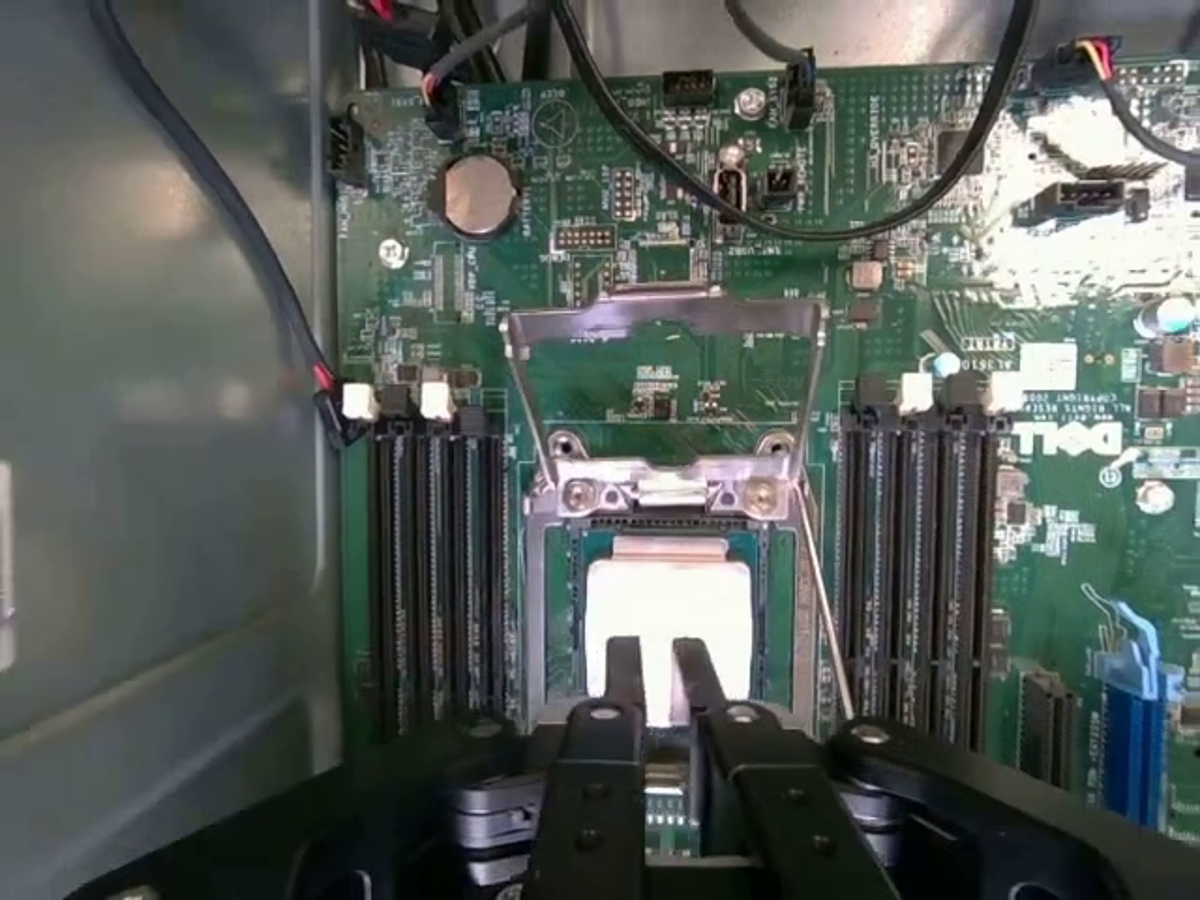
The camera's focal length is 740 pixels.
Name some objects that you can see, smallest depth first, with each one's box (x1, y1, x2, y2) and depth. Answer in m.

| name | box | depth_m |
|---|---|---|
| black cable | [726, 0, 806, 64] | 0.144 |
| black cable | [90, 0, 332, 375] | 0.152 |
| black cable | [1101, 79, 1200, 167] | 0.166 |
| black RAM slot | [968, 428, 999, 752] | 0.183 |
| black RAM slot | [838, 416, 870, 701] | 0.186 |
| black RAM slot | [902, 424, 939, 733] | 0.187 |
| green computer motherboard | [338, 66, 1200, 842] | 0.187 |
| metal CPU socket bracket | [501, 283, 827, 716] | 0.188 |
| black RAM slot | [928, 433, 958, 741] | 0.188 |
| black RAM slot | [879, 428, 915, 724] | 0.188 |
| black RAM slot | [857, 420, 898, 714] | 0.190 |
| black cable connector | [313, 382, 369, 452] | 0.193 |
| black RAM slot | [471, 439, 506, 716] | 0.198 |
| black RAM slot | [396, 435, 439, 726] | 0.201 |
| black RAM slot | [435, 439, 472, 716] | 0.201 |
| black RAM slot | [368, 441, 412, 742] | 0.207 |
| black cable | [521, 0, 553, 81] | 0.210 |

